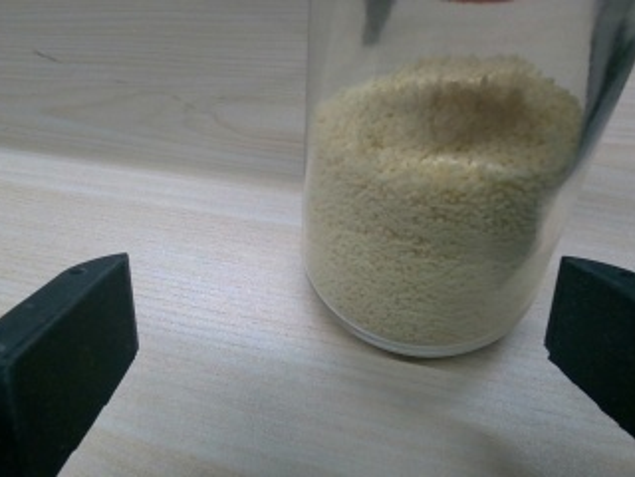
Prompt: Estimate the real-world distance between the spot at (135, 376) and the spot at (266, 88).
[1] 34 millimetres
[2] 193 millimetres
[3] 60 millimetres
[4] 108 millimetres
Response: [4] 108 millimetres

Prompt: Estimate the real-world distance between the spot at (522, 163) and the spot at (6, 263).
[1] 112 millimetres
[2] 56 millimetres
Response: [1] 112 millimetres

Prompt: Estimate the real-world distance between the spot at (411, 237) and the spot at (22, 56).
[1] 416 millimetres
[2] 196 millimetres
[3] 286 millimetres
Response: [2] 196 millimetres

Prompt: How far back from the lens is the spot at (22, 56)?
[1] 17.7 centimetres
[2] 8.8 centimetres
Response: [1] 17.7 centimetres

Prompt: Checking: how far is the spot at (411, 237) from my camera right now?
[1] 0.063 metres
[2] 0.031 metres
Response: [1] 0.063 metres

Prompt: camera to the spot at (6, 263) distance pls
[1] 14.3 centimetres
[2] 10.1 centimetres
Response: [2] 10.1 centimetres

